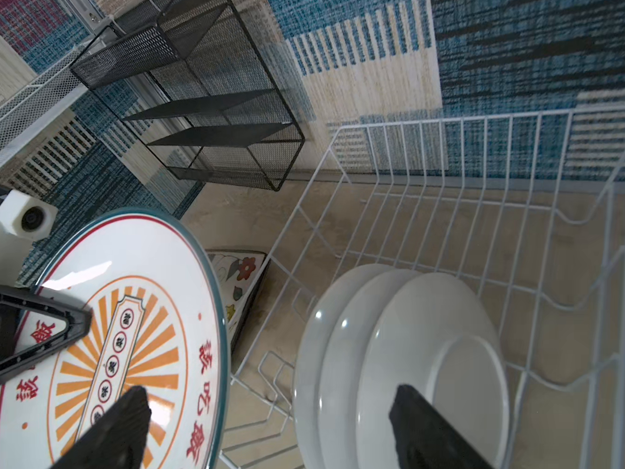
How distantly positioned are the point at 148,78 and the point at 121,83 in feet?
0.243

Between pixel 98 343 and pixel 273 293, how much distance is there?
1.111ft

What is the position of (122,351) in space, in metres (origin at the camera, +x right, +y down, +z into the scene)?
(-0.122, 0.070, 0.188)

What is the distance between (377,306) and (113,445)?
208mm

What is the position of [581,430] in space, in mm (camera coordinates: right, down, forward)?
(235, 163, 318)

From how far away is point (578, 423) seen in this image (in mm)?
321

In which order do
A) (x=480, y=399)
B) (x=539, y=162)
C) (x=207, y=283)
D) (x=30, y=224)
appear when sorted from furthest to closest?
(x=539, y=162) → (x=480, y=399) → (x=30, y=224) → (x=207, y=283)

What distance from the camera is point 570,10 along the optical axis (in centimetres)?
34.8

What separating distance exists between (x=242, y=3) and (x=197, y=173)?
313 mm

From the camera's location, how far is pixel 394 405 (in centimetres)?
9.9

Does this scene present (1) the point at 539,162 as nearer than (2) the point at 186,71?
Yes

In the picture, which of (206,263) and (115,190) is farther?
(115,190)

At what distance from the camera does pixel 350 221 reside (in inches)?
21.90

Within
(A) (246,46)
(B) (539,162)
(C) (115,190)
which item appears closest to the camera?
(B) (539,162)

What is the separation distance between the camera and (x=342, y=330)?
0.824ft

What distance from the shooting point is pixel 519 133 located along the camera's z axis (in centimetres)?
46.1

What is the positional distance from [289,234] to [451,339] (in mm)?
374

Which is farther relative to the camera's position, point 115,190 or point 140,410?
point 115,190

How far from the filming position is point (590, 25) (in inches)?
13.86

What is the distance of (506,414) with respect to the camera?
297mm

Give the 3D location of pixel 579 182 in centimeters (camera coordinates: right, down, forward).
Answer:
(34.1, -6.3, 45.9)

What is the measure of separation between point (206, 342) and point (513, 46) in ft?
1.458

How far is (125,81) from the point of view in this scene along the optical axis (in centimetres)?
69.1
